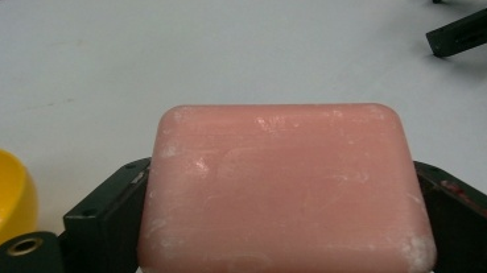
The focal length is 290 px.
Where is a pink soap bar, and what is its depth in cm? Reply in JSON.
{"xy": [284, 199], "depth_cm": 7.2}
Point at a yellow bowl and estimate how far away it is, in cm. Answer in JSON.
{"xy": [1, 191], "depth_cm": 13.4}
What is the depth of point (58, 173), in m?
0.181
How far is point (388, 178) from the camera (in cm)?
7.4
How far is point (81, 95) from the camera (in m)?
0.216
